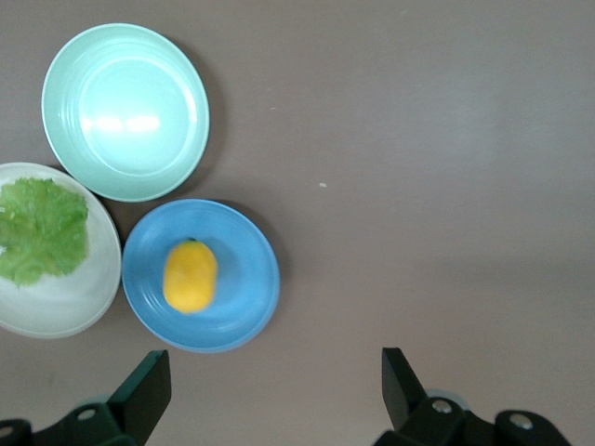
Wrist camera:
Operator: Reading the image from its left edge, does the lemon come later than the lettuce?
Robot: yes
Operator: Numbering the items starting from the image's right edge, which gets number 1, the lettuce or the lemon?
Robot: the lemon
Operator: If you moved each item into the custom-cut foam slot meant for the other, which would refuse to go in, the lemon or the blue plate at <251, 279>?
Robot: the blue plate
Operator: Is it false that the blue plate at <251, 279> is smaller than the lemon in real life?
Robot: yes
